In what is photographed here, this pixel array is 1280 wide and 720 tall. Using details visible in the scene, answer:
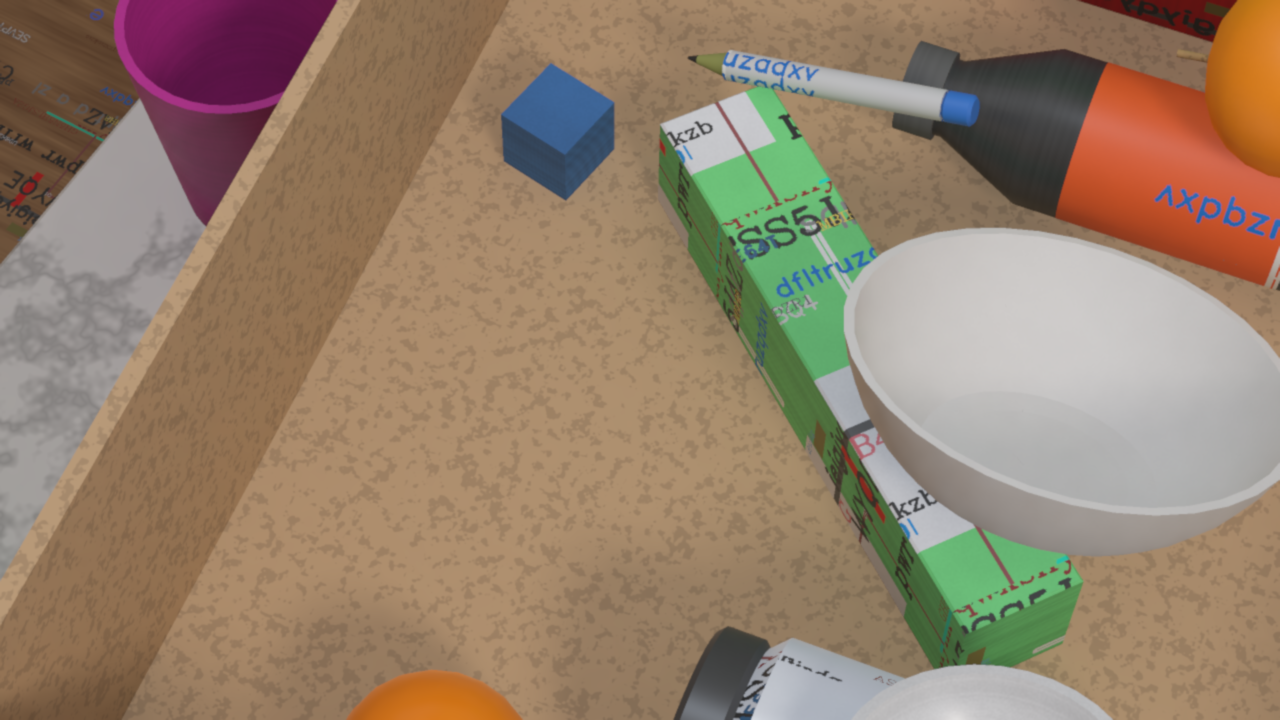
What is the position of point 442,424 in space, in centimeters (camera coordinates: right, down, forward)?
(-6.2, 2.0, 84.3)

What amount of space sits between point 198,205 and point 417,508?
12.8cm

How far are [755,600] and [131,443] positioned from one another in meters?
0.200

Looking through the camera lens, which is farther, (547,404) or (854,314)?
(547,404)

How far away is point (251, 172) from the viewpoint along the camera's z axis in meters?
0.750

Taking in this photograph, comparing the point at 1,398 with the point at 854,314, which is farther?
the point at 1,398

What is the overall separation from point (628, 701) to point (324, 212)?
174 millimetres

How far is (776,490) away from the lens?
83.2cm

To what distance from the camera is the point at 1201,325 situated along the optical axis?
0.793 m

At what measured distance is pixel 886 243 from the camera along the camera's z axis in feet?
2.887

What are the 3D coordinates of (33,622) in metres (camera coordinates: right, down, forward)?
(-0.158, 0.068, 0.698)

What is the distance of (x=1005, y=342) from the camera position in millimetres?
805

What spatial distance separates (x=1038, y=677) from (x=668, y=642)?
0.142 meters

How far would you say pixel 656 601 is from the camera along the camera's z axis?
812mm

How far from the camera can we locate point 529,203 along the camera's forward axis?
0.887 metres

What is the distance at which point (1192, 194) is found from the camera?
0.838 metres

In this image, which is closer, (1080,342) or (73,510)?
(73,510)
